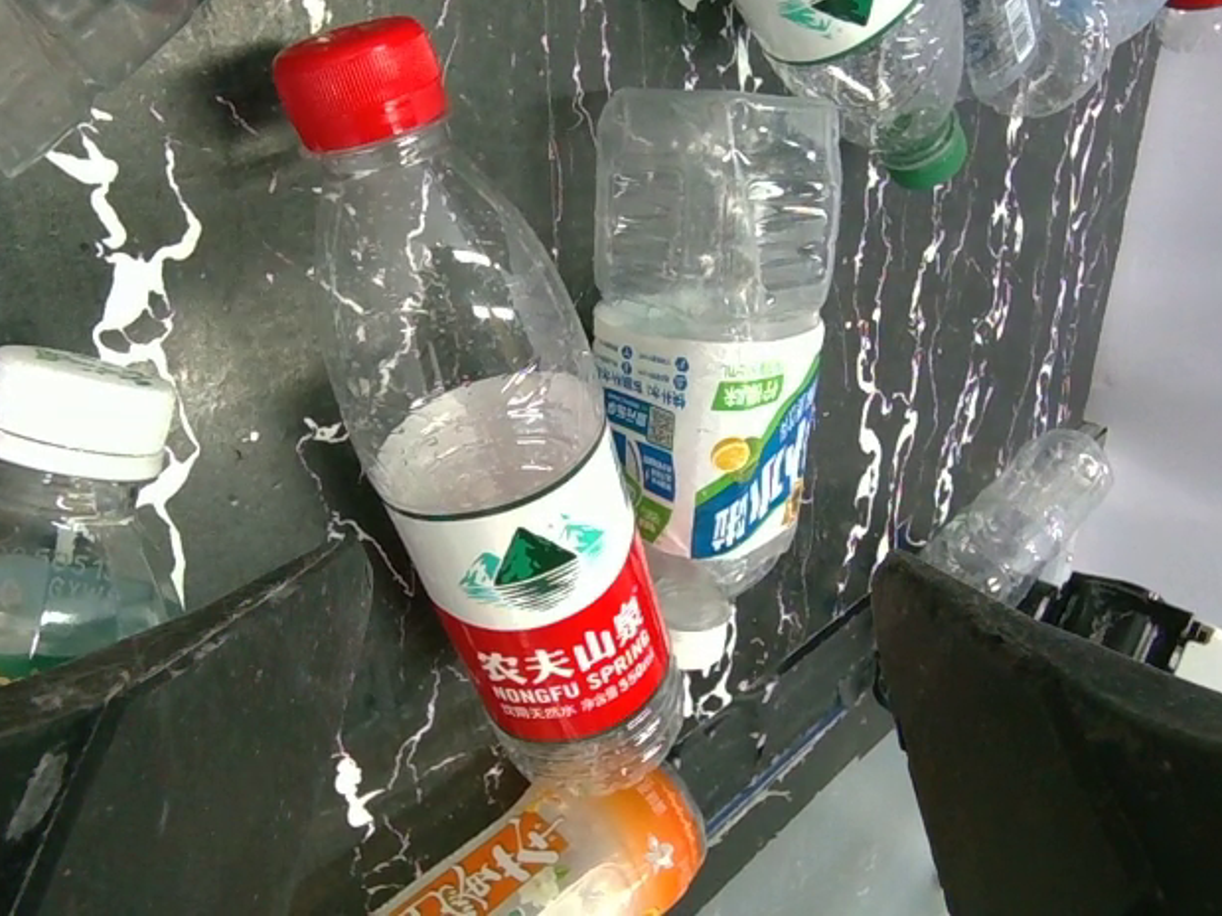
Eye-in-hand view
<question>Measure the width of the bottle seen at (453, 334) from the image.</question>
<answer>0.059m</answer>
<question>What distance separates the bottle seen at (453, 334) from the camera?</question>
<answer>0.180m</answer>
